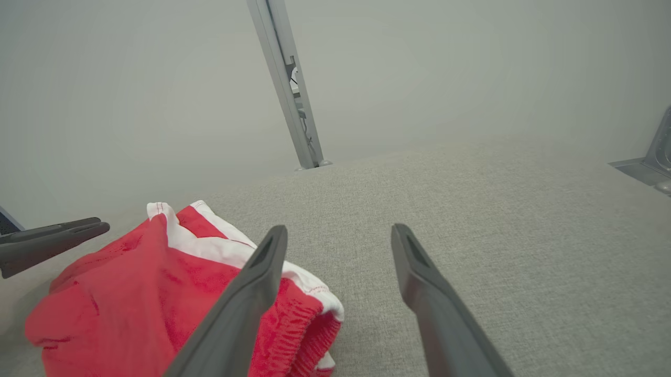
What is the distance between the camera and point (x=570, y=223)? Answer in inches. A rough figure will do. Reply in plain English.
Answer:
From the viewpoint of this photo, point (x=570, y=223) is 8 in away.
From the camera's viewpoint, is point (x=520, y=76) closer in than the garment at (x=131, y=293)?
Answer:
No
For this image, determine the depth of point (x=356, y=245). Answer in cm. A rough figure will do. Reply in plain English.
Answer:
The range from the camera to point (x=356, y=245) is 23 cm.
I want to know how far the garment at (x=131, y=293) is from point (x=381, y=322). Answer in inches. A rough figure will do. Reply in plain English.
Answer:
The direct distance between the garment at (x=131, y=293) and point (x=381, y=322) works out to 7 in.
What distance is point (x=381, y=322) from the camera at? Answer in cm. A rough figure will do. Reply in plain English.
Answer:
Point (x=381, y=322) is at a depth of 17 cm.
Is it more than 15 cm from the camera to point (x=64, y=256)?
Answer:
Yes
